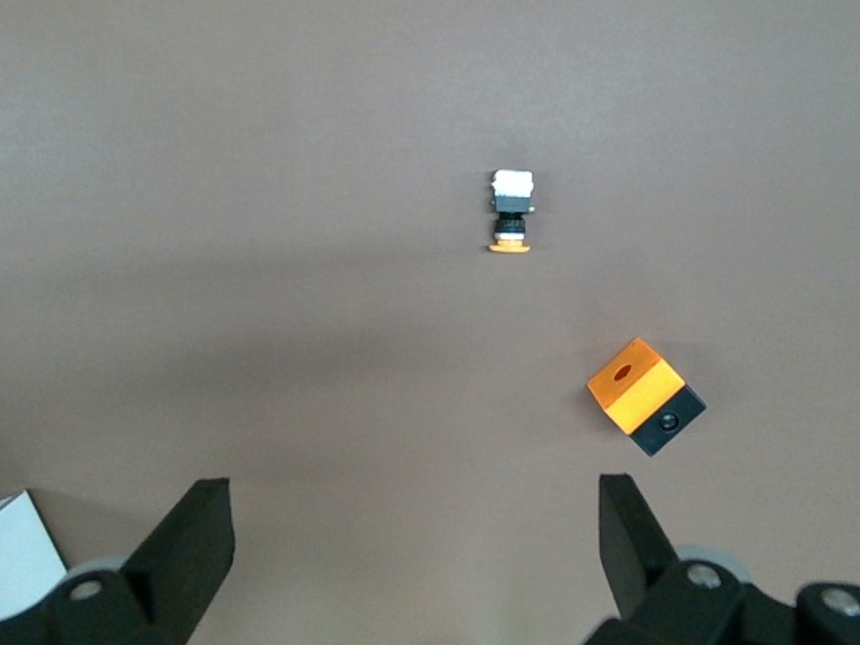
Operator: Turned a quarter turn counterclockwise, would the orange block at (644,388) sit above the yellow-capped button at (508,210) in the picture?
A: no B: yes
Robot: B
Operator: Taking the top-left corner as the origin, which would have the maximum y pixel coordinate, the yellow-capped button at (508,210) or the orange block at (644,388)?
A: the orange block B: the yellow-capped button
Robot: A
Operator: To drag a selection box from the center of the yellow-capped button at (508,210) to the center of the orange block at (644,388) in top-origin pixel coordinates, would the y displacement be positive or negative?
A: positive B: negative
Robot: A
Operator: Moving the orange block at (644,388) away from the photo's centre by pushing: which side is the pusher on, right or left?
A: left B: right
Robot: A
